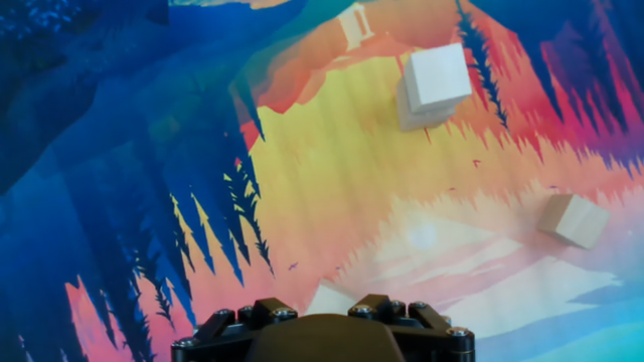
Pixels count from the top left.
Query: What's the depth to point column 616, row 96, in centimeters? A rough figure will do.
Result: 35 centimeters
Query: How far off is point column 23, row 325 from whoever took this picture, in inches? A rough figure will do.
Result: 14 inches
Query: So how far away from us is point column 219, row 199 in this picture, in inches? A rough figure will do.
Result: 14 inches
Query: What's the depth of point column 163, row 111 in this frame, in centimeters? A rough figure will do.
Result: 35 centimeters
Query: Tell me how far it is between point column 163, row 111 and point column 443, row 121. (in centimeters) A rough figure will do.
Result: 21 centimeters
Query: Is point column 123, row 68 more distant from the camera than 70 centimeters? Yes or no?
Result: no
